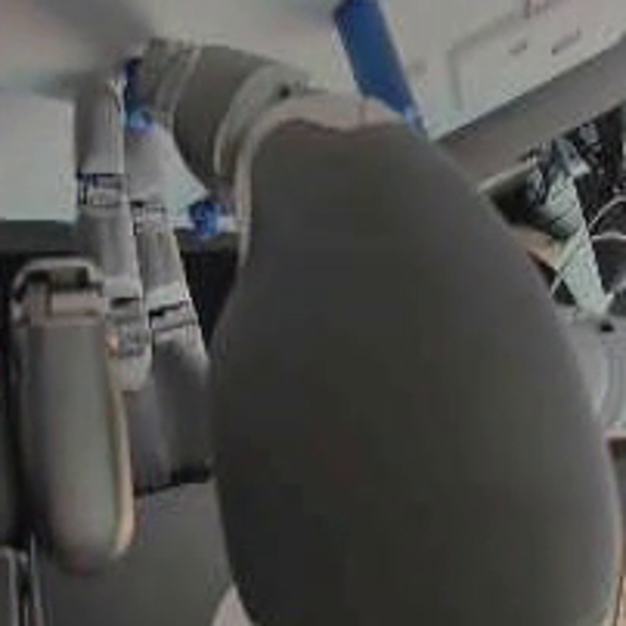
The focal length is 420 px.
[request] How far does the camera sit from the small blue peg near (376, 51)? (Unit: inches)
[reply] Maybe 4.7 inches.
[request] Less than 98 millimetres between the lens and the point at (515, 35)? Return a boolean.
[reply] false
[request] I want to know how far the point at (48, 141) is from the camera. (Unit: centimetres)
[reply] It's about 13.7 centimetres away.
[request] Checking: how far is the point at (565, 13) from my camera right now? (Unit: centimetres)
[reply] 19.1 centimetres, roughly.
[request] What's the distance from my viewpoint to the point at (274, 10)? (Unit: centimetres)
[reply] Its depth is about 12.6 centimetres.
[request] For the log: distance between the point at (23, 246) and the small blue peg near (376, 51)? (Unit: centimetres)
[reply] Roughly 25.4 centimetres in a straight line.
